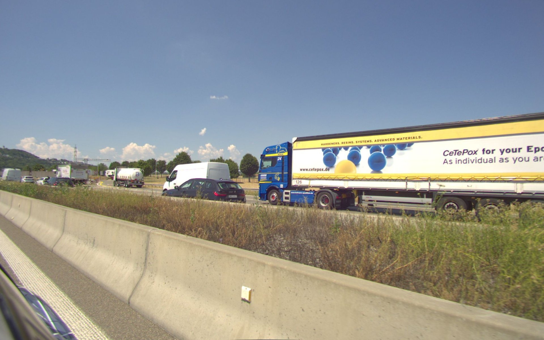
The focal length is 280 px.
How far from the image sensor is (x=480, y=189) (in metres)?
10.8

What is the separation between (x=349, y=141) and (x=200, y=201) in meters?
9.32

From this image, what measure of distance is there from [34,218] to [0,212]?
5198 mm

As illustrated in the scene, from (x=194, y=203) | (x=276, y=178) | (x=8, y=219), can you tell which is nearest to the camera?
(x=194, y=203)

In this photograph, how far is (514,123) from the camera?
33.7ft

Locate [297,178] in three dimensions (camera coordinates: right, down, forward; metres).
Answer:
(1.70, 0.50, 16.37)

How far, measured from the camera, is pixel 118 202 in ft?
22.4

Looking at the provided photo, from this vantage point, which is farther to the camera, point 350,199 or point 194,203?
point 350,199

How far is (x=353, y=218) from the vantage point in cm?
1139

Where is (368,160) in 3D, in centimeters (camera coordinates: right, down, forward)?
(487, -39, 1370)

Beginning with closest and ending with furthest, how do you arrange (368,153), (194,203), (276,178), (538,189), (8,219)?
(194,203), (8,219), (538,189), (368,153), (276,178)

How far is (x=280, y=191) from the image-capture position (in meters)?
16.9

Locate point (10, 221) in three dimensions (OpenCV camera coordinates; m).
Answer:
(-7.94, 1.59, 8.74)

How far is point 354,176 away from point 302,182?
12.4 ft

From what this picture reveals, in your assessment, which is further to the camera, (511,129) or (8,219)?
(511,129)

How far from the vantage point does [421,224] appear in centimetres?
1004

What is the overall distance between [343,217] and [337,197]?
11.7 ft

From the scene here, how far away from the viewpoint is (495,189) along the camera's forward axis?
1050cm

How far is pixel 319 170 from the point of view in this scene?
15.5 metres

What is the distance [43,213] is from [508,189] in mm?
14547

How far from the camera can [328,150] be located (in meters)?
15.1

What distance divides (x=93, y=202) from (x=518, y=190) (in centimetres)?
1383

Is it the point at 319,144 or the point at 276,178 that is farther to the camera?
the point at 276,178
